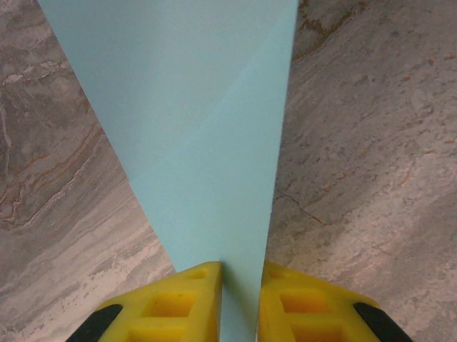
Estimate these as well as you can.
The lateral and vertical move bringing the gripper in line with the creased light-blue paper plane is 2.1 cm left and 5.8 cm up.
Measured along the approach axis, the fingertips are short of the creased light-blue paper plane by 4.3 cm.
